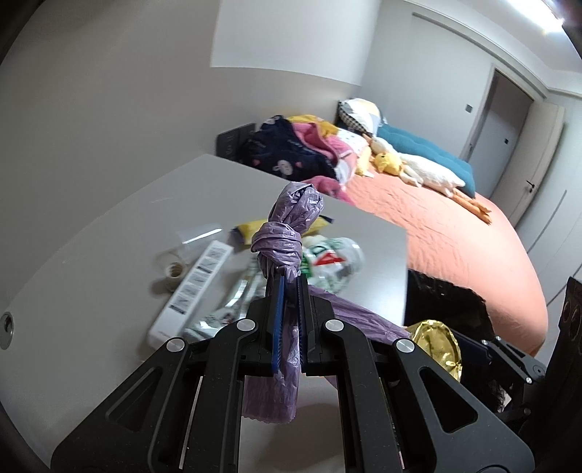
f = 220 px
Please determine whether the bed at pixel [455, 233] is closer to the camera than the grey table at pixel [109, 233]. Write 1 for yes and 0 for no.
0
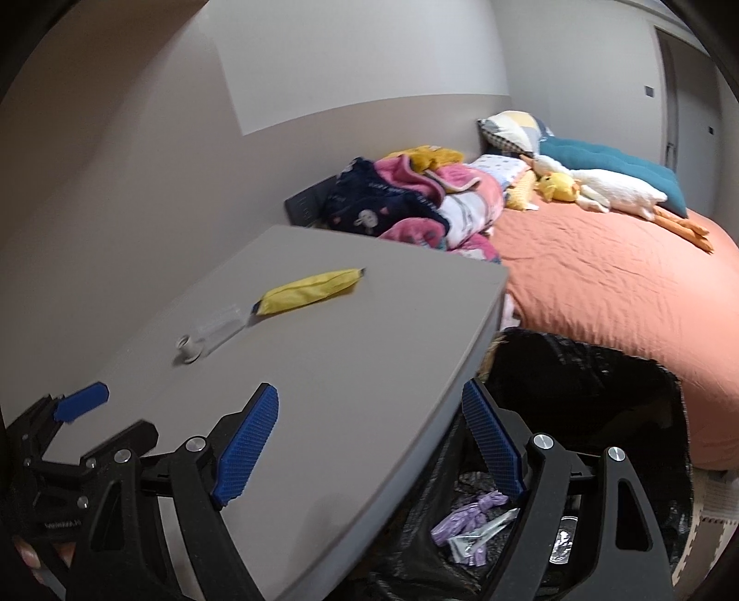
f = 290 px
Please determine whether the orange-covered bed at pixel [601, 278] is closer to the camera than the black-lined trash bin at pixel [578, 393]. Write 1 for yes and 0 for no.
0
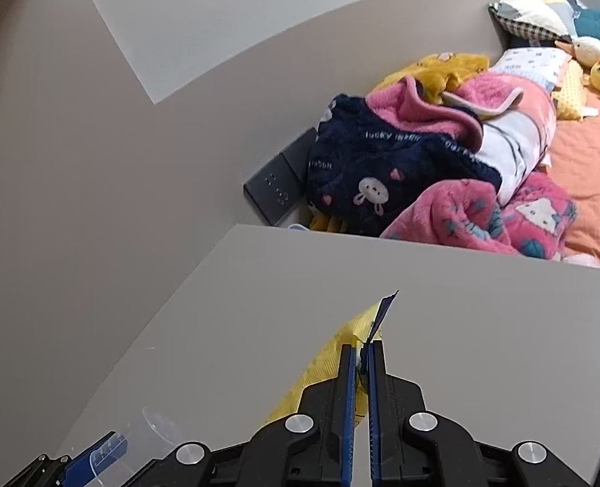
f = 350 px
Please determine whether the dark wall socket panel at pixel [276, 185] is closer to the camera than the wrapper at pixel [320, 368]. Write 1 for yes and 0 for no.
0
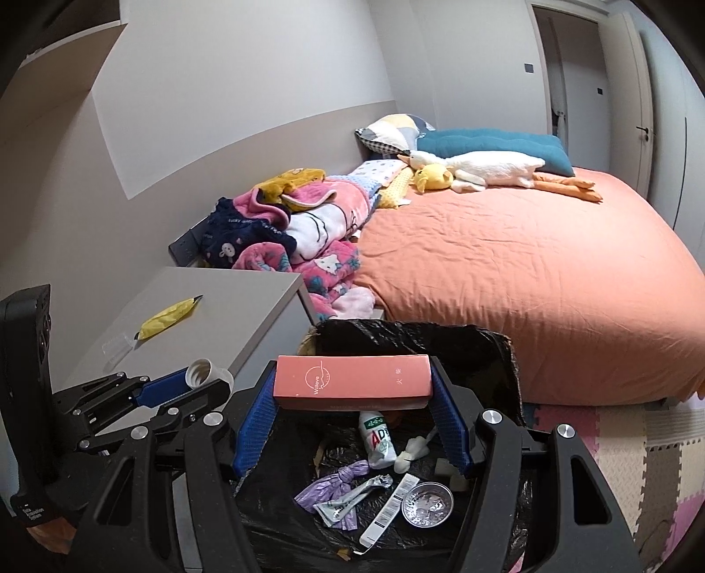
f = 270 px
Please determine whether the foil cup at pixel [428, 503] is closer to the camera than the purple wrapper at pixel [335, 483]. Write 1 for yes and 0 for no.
1
